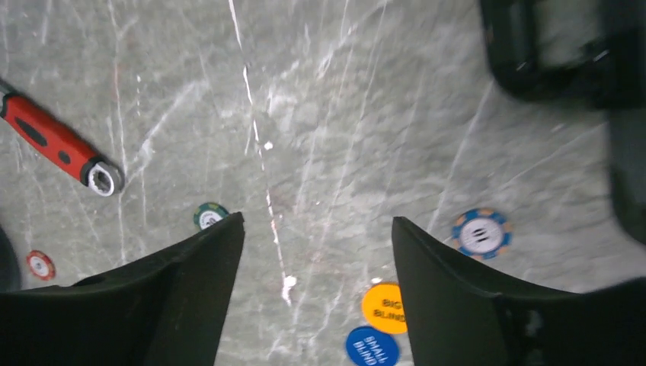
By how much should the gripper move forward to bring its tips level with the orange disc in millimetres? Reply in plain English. About 17mm along the axis.
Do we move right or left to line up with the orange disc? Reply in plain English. I'd say right.
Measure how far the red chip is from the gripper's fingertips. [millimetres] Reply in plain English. About 424mm from the red chip.
